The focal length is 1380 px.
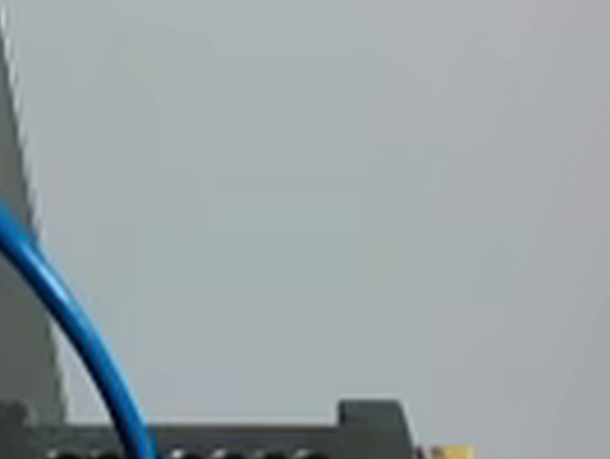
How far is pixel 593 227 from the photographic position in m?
1.319

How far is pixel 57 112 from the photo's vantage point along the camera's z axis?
3.389 ft

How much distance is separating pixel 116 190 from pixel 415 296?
1.041 feet

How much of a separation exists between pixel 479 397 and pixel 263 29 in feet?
1.511

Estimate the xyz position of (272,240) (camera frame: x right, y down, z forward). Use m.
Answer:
(-0.027, 0.010, 1.170)

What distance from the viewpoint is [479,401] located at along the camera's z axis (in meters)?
1.354

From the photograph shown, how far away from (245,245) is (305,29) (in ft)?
0.616

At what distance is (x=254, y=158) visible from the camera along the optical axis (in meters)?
1.130

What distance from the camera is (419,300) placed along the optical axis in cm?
127.0

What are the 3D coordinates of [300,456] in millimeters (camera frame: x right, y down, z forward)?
(0, 20, 120)

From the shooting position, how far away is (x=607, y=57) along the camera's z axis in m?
1.241

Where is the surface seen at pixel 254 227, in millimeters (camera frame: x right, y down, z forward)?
(-42, -2, 1157)

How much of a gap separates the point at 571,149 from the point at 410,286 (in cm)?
18.7

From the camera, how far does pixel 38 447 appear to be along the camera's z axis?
119 mm

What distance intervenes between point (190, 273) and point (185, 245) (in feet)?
0.089

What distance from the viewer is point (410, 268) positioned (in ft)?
4.095

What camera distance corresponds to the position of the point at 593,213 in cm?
131.2

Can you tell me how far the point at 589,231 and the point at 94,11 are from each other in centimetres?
54.3
